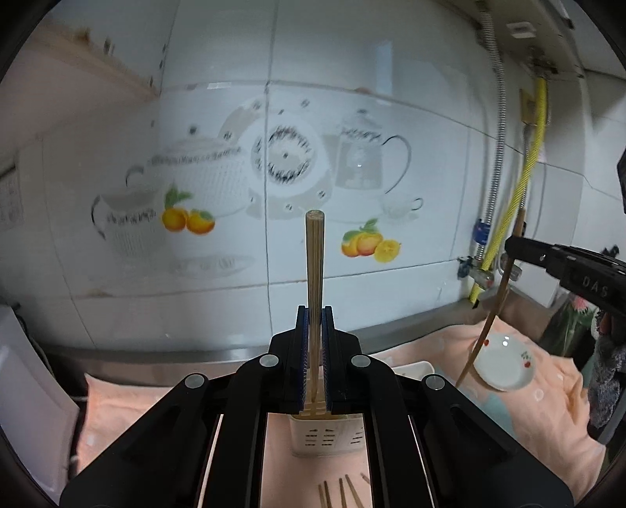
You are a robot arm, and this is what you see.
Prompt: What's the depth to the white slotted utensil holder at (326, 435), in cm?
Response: Approximately 23.0 cm.

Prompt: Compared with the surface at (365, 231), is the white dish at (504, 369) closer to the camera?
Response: no

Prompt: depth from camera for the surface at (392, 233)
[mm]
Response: Roughly 340 mm.

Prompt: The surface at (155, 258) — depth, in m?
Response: 0.251 m, roughly.

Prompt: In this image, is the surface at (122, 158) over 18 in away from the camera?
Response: no

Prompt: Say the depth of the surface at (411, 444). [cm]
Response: It's about 4.1 cm away.

